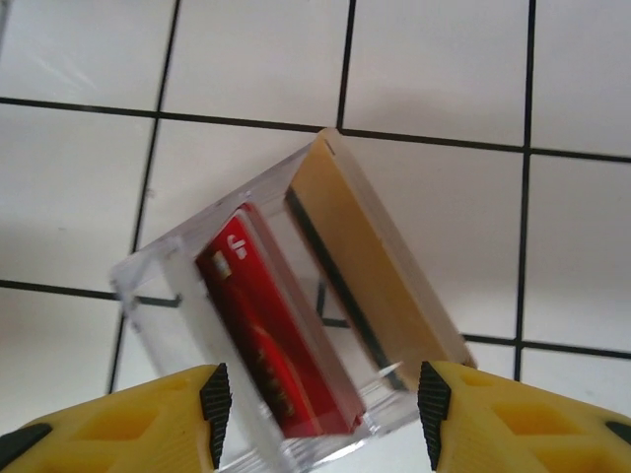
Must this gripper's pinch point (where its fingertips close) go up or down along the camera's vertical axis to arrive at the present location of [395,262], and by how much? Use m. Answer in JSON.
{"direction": "up", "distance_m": 0.028}

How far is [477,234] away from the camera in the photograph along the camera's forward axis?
0.199 metres

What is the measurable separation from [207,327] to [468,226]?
14.3cm

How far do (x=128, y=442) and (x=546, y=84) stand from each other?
0.244 m

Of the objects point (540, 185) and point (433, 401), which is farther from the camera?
point (540, 185)

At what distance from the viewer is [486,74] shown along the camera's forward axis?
0.690ft

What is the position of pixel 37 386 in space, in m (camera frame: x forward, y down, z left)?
(0.195, 0.074, 0.140)

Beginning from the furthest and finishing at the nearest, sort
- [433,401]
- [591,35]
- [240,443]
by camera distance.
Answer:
[591,35], [240,443], [433,401]

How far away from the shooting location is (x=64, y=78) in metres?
0.216

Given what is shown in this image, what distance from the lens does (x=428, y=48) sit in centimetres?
21.3

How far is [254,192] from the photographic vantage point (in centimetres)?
20.5

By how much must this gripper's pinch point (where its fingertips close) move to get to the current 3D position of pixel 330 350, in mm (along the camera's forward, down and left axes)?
(40, 3, -3)

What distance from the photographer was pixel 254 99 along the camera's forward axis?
8.34 inches

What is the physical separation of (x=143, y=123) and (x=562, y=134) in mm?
225

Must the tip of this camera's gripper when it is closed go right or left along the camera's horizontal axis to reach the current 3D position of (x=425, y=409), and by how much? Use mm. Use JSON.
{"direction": "right", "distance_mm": 24}

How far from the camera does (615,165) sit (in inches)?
7.95

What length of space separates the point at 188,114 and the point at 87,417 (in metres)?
0.178

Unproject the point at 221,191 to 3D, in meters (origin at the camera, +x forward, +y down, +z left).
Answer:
(0.206, -0.026, 0.050)

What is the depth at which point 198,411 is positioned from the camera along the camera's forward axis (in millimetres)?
78

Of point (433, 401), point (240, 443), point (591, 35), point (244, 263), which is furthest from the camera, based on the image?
point (591, 35)

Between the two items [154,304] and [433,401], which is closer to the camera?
[433,401]

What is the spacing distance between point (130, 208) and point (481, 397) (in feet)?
0.629

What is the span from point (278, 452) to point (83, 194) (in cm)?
16.7

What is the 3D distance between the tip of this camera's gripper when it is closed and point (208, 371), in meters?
0.027

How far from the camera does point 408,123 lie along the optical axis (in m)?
0.208

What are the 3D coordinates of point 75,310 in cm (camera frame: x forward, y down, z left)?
(19.9, 3.6, 12.4)
